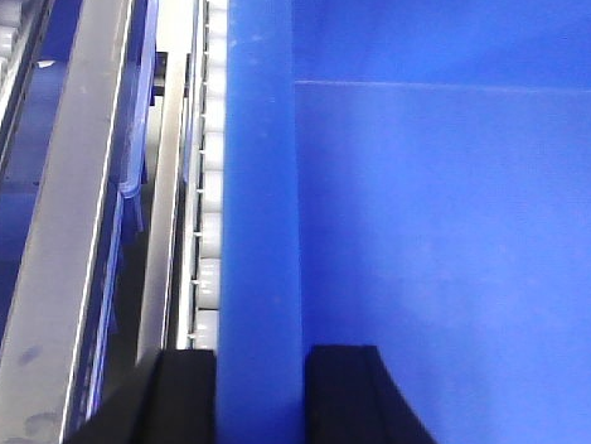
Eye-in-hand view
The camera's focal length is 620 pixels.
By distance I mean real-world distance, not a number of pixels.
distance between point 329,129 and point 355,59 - 0.037 m
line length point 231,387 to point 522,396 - 0.219 m
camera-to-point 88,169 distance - 0.372 m
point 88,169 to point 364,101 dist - 0.171 m
